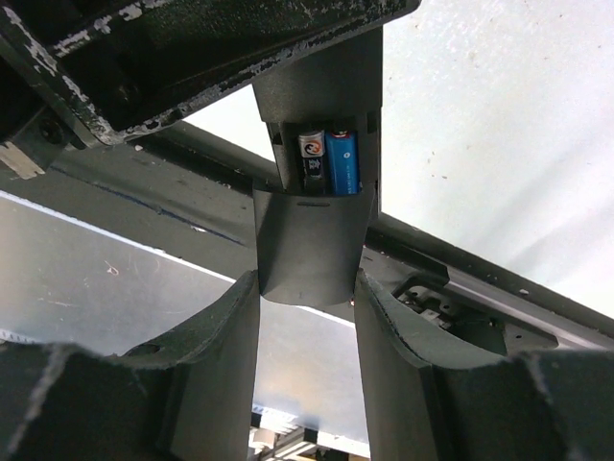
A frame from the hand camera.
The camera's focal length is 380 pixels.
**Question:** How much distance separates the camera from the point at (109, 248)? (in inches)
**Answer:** Around 15.7 inches.

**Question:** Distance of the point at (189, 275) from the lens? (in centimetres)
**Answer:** That's 41.7 centimetres.

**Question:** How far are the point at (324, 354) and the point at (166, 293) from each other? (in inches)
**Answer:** Around 8.9 inches, point to point.

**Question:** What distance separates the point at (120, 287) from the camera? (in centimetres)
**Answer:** 45.4 centimetres or so.

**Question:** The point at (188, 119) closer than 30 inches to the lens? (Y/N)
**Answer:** Y.

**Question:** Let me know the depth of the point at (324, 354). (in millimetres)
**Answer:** Roughly 520 millimetres from the viewpoint.

